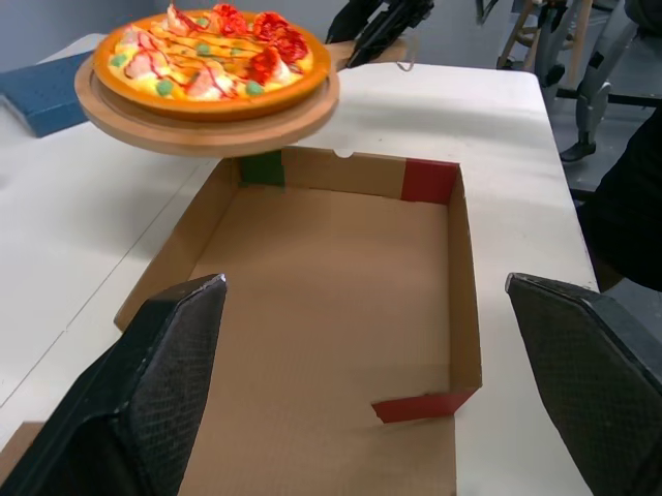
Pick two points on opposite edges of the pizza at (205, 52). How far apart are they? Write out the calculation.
Actual span: about 13.4 cm
Endpoints: (111, 52), (311, 52)
Apparent span = 311 - 111 = 200 px
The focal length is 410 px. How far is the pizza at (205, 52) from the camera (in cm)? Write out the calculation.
Distance = focal length * actual span / apparent span = 410 * 13.4 / 200 = 27.5 cm
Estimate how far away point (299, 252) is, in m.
0.333
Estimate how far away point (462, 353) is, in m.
0.245
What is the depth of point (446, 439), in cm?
23.0
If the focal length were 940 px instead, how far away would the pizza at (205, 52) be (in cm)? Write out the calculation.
Distance = focal length * actual span / apparent span = 940 * 13.4 / 200 = 63.0 cm
